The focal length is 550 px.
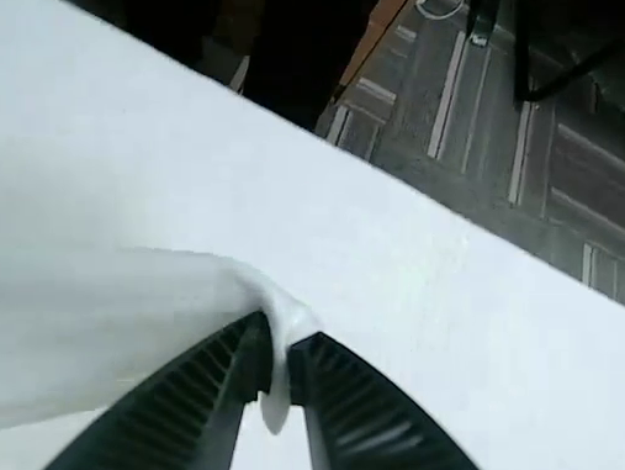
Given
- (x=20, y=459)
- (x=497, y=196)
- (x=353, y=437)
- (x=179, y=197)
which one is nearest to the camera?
(x=353, y=437)

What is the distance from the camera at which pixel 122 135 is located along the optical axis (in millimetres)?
255

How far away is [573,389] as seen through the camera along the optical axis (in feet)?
0.94

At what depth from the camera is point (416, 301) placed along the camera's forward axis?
0.27m

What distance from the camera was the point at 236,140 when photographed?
0.902 ft

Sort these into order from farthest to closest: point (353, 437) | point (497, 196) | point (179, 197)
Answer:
point (497, 196) → point (179, 197) → point (353, 437)

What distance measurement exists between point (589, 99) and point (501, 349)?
1604 millimetres

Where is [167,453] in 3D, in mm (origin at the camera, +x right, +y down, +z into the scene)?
(-23, 35, 88)

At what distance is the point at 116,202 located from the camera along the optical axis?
0.788 feet

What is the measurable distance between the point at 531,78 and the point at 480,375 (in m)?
1.48

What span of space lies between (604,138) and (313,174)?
61.85 inches

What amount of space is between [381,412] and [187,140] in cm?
19.7

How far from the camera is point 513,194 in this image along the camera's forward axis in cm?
138.2

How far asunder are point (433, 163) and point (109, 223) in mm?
1159

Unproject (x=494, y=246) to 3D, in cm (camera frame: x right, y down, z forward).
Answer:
(10.0, 0.6, 30.6)

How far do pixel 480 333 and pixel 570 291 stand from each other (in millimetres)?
70

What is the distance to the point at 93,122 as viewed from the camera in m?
0.25

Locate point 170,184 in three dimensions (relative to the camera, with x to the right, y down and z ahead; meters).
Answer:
(-0.064, -0.023, 0.253)

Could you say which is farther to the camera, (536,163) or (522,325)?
(536,163)

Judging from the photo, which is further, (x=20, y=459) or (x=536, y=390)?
(x=536, y=390)

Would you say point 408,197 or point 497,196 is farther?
point 497,196

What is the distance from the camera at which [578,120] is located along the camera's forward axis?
1591mm

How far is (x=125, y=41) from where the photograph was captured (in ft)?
0.91
